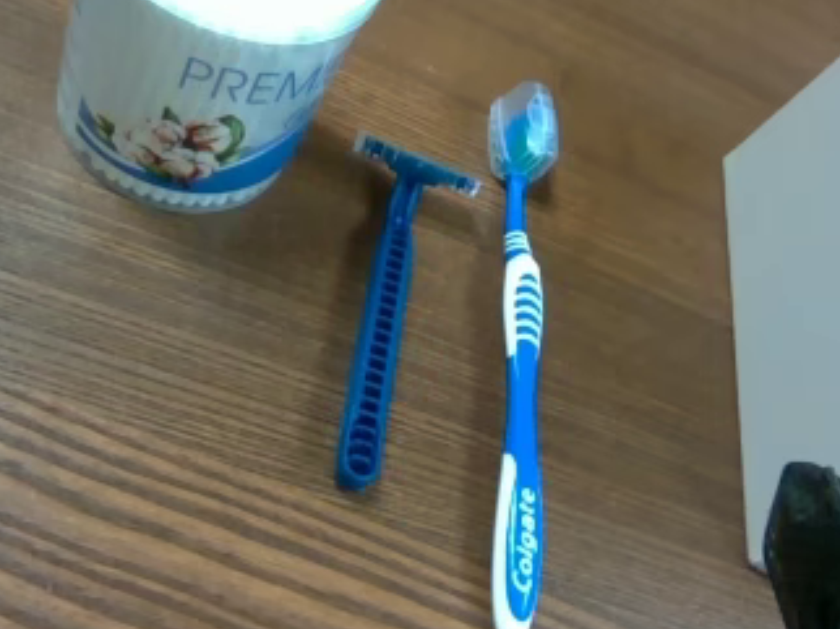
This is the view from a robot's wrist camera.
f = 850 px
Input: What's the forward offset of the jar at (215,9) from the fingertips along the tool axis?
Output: approximately 126 mm
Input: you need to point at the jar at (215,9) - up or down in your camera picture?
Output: up
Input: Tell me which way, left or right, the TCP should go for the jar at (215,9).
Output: left
